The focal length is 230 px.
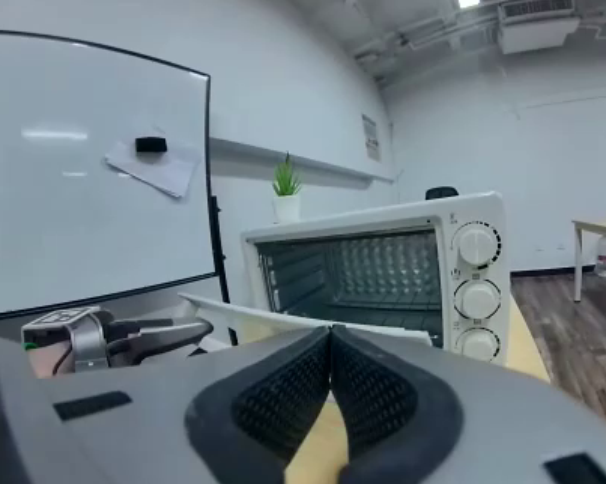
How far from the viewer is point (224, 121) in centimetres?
109.6

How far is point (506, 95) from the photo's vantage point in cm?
178.0

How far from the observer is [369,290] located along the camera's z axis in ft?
1.794

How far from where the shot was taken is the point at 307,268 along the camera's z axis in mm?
547

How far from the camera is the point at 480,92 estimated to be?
1.984 metres

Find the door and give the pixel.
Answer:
[283,320]

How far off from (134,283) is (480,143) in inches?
134.26

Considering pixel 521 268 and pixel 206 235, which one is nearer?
pixel 206 235

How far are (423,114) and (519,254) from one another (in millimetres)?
2263

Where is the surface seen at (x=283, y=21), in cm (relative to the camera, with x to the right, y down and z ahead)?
(-22.2, -179.2, 138.3)

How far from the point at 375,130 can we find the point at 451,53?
5.400ft

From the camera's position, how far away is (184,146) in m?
0.814

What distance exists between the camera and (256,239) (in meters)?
0.417

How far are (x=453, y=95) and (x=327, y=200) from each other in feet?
7.704

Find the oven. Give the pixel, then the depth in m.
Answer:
(378,262), 0.517 m

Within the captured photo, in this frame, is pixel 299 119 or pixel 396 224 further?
pixel 299 119

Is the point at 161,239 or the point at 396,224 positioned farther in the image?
the point at 161,239

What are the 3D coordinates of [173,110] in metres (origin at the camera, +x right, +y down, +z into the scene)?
(-0.529, -0.503, 0.766)

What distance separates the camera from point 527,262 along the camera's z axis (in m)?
2.010
